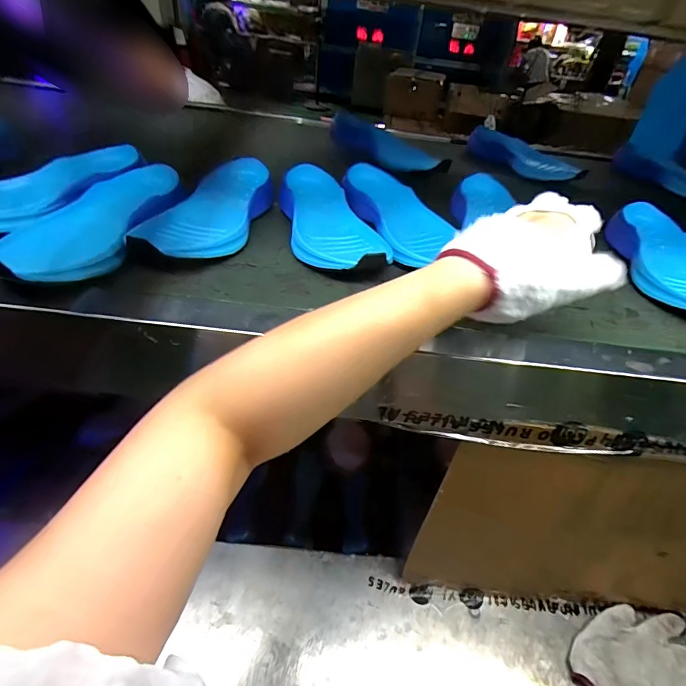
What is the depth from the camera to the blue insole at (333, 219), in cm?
49.1
